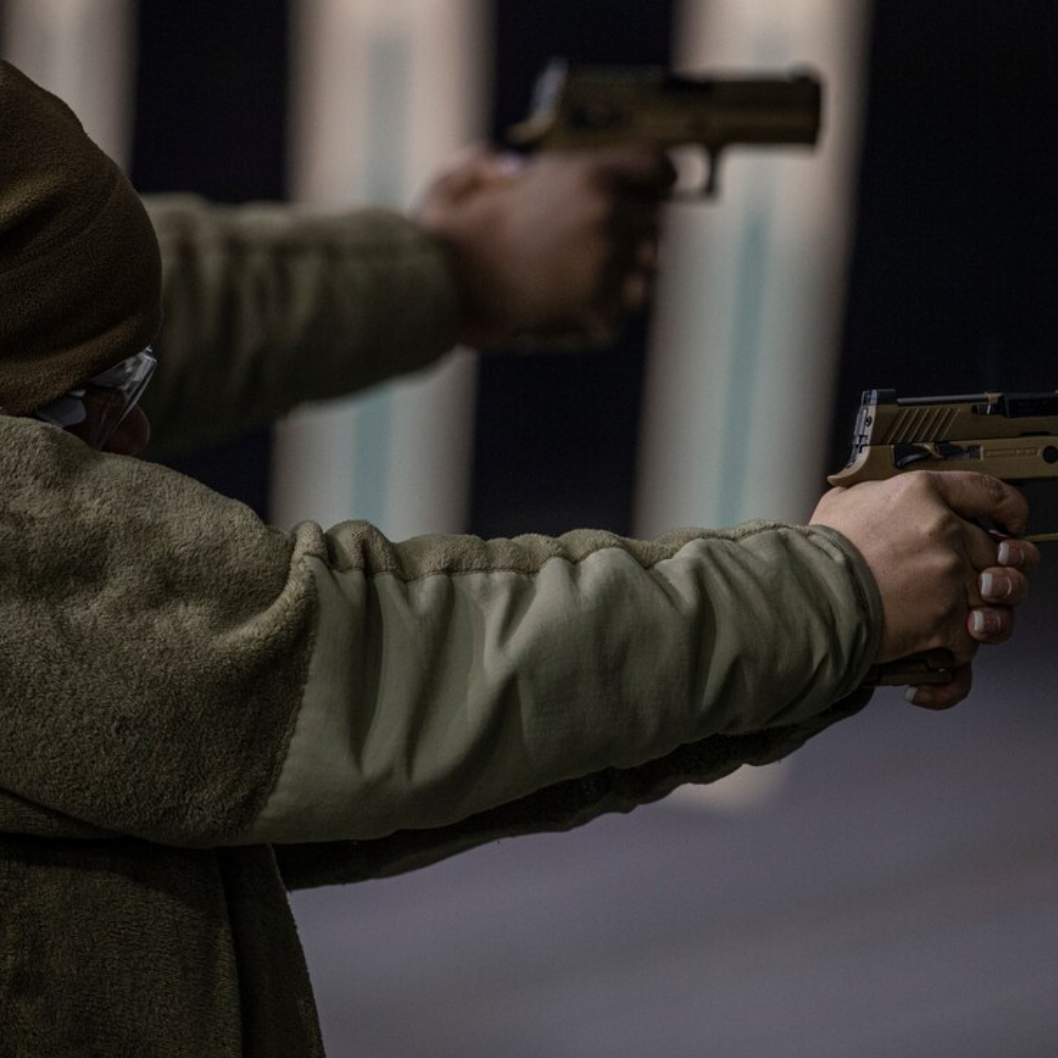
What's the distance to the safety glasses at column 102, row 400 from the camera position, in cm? Estimated at 149.8 centimetres.
